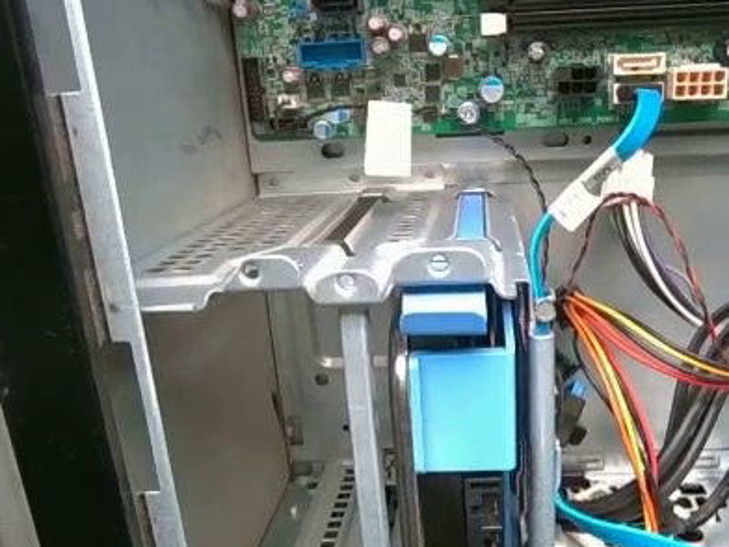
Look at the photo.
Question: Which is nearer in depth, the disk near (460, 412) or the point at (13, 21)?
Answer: The point at (13, 21).

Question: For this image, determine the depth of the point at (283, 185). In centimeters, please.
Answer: About 29.8 cm.

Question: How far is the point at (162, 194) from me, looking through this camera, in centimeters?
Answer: About 21.7 cm.

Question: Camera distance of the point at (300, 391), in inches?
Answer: About 12.7 in.

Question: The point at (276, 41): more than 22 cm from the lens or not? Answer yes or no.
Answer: Yes.

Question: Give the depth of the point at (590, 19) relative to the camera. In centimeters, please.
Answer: About 25.2 cm.

